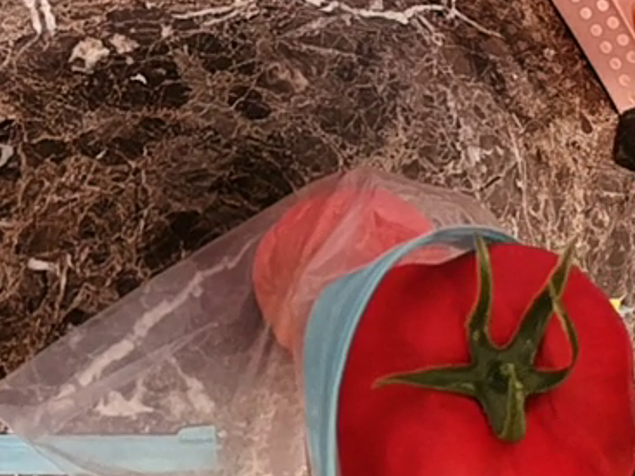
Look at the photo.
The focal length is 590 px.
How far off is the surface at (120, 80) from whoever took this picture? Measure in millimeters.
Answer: Its depth is about 213 mm.
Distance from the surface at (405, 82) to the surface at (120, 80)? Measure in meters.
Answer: Roughly 0.147 m.
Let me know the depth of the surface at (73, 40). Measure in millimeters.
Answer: 205 mm or so.
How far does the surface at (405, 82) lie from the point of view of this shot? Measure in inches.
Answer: Approximately 11.6 in.
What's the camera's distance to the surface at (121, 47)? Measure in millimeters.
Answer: It's roughly 216 mm from the lens.
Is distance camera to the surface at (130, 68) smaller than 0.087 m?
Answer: no
